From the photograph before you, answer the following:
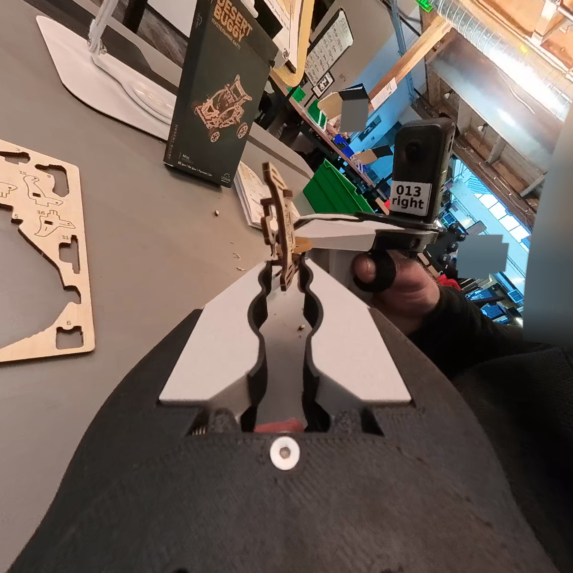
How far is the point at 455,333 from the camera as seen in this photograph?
0.252 meters

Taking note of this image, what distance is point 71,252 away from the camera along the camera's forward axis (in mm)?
164

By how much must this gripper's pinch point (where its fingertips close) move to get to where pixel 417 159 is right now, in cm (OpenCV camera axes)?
(11.5, -9.6, 6.0)

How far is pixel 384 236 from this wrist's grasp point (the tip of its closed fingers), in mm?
72

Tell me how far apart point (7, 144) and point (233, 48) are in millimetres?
236

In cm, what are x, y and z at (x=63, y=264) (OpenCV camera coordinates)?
(-14.2, -1.4, 15.2)

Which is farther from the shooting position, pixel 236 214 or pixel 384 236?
pixel 236 214

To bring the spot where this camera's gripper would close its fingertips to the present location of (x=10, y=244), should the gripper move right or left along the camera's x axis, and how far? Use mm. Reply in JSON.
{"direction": "left", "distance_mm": 163}

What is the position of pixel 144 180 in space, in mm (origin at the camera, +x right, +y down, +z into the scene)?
(-152, -113, 256)

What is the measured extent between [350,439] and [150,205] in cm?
26.7

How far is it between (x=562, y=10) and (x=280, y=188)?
435.8cm

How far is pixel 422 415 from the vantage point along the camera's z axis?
59 mm

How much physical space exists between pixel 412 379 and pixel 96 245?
0.709ft

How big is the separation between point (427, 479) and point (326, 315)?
5.3 centimetres

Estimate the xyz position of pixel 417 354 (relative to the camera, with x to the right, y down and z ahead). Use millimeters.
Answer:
(41, 21, 75)

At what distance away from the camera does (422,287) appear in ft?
0.717

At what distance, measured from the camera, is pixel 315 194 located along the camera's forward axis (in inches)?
26.41

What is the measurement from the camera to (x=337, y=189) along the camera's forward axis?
0.622m

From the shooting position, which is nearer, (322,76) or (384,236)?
(384,236)

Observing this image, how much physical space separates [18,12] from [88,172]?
9.61 inches

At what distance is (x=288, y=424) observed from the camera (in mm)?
201

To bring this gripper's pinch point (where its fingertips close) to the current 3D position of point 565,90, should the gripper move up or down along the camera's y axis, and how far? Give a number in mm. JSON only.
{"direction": "up", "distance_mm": 2132}

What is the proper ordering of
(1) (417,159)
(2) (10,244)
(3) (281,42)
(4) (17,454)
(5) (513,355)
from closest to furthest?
(4) (17,454), (2) (10,244), (1) (417,159), (5) (513,355), (3) (281,42)

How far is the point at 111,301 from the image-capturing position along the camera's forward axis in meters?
0.163

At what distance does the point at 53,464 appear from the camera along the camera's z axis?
0.353 feet

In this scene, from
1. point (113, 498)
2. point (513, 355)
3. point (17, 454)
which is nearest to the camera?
point (113, 498)

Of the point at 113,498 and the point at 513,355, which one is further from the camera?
the point at 513,355
